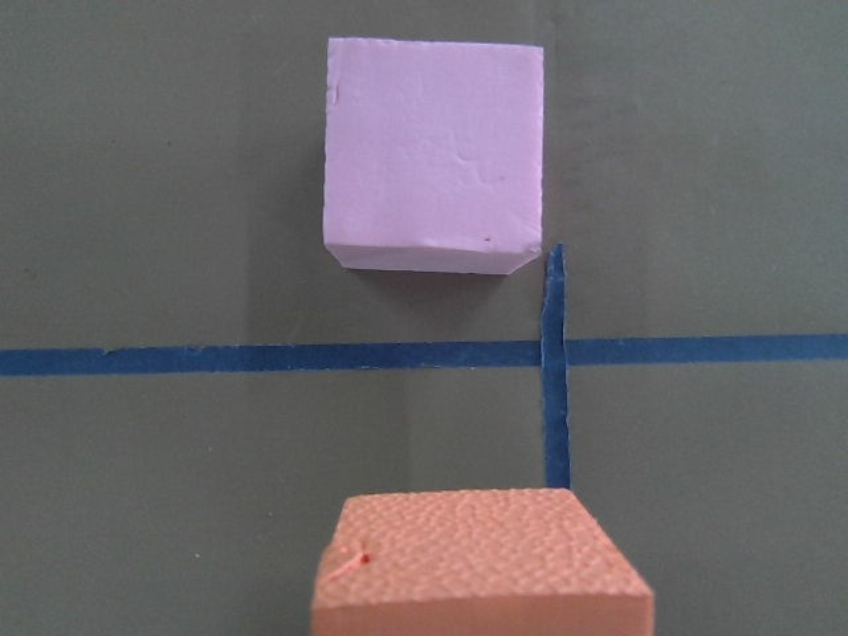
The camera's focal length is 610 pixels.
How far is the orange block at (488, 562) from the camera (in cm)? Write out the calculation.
Physical size ≈ 5.6 cm
Edges: (321, 562), (627, 562)
Size in the image = 627 - 321 = 306 px
Distance = focal length · physical size / size in the image = 610 · 5.6 / 306 = 11.2 cm
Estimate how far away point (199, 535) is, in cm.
22.6
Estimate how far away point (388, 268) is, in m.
0.224
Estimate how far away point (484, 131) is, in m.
0.175
